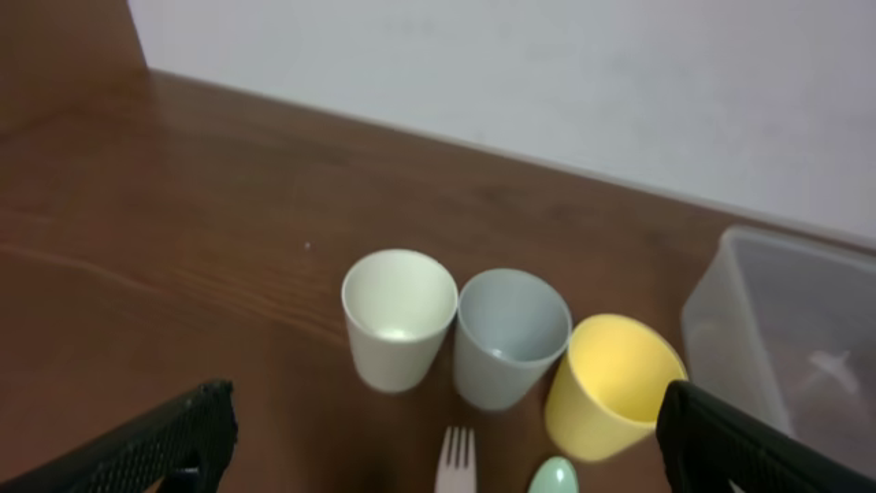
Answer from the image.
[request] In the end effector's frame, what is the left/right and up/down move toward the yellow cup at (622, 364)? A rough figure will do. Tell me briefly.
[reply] It's 13cm right and 14cm down.
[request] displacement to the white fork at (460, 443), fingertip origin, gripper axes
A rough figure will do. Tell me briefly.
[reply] The move is 1cm right, 19cm down and 15cm forward.
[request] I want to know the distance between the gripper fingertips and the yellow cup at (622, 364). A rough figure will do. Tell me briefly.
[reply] 26cm, roughly.
